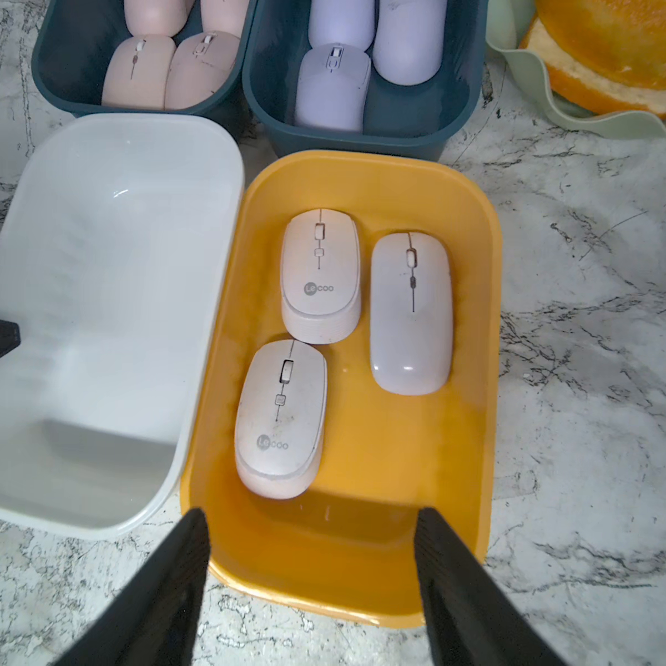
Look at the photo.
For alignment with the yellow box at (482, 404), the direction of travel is right.
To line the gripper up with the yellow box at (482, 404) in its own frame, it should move 8.9 cm right and 3.7 cm down.
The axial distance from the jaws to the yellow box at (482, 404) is 10.0 cm.
